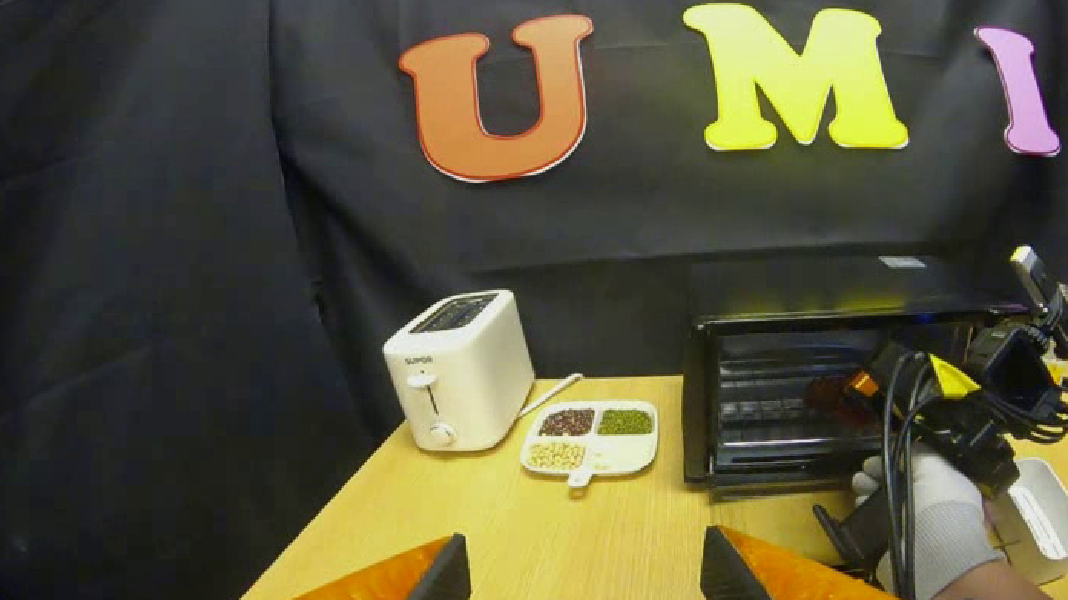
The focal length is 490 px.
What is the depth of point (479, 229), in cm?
70.3
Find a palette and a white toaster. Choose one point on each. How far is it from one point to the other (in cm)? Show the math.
Palette: pixel (590, 438), depth ≈ 53.4 cm
White toaster: pixel (453, 353), depth ≈ 50.3 cm
Difference in the image plane ≈ 18.0 cm
Depth difference = 53.4 - 50.3 = 3.1 cm
Total distance = √(difference in the image plane² + depth difference²) = √(18.0² + 3.1²) = 18.3 cm
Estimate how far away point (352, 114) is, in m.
0.624
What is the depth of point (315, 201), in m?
0.682
